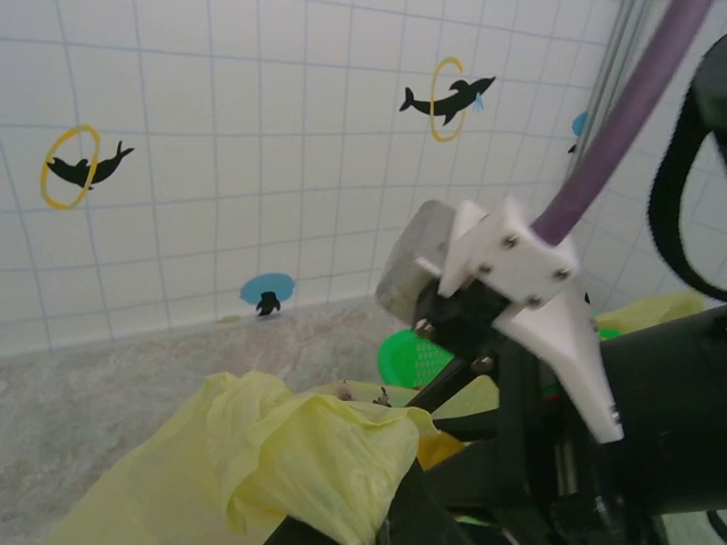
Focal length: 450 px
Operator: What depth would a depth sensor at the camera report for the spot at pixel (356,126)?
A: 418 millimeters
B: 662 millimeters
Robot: B
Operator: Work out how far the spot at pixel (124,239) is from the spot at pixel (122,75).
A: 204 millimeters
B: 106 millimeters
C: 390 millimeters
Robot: A
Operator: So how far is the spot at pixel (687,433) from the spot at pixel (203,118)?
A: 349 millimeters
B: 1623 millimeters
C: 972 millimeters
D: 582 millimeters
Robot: D
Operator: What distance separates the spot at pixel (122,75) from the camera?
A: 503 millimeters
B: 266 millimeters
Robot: A
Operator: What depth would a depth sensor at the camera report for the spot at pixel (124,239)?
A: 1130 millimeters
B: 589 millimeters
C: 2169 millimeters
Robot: B
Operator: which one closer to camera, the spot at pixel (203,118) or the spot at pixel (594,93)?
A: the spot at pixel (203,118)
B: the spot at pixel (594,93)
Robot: A
